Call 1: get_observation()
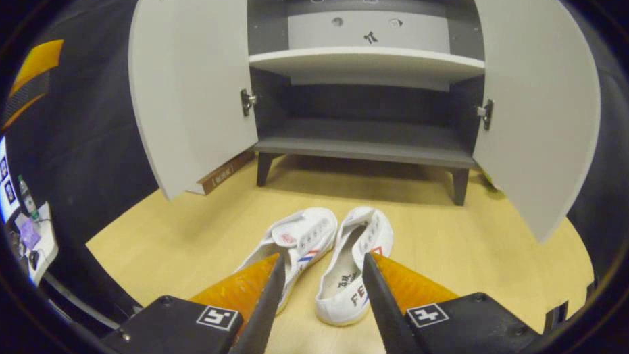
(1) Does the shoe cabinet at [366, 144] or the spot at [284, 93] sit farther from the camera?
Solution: the spot at [284, 93]
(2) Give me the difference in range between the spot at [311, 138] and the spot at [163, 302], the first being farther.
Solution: 0.405 m
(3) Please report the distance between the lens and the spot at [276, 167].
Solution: 0.605 m
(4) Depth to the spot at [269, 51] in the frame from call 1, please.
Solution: 0.447 m
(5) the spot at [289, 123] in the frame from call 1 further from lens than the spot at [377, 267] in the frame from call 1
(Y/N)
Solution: Y
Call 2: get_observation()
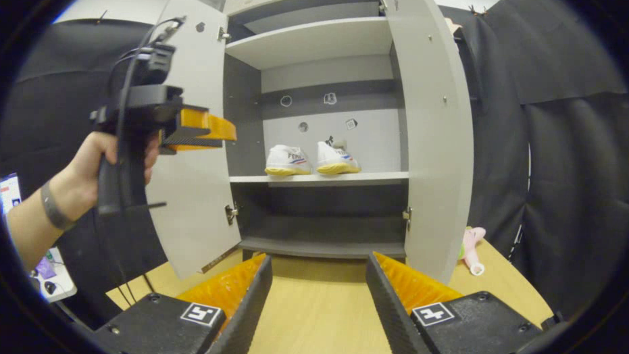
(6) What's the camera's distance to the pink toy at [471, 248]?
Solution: 0.523 m
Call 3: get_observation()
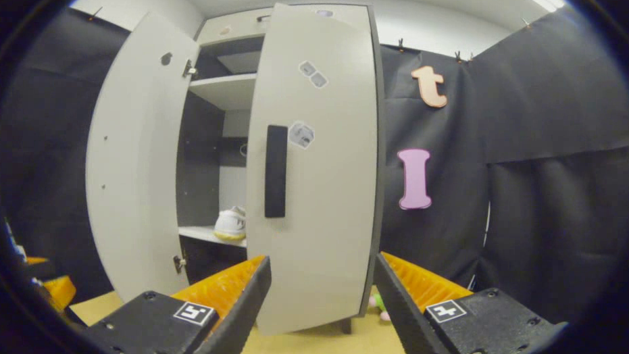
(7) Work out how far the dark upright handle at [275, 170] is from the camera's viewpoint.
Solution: 0.350 m
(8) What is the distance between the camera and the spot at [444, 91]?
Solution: 0.951 m
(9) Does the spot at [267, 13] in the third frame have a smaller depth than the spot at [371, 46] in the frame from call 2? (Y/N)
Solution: Y
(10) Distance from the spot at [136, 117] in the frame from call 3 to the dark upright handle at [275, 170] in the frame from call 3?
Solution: 0.323 m
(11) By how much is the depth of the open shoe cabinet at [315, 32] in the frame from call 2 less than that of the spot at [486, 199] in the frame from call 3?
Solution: 0.404 m
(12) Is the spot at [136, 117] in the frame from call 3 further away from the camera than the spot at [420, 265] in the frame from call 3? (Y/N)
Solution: N
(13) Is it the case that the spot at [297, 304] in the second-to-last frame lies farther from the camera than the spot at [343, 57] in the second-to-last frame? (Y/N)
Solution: N
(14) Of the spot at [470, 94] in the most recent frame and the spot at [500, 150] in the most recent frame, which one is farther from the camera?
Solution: the spot at [470, 94] in the most recent frame
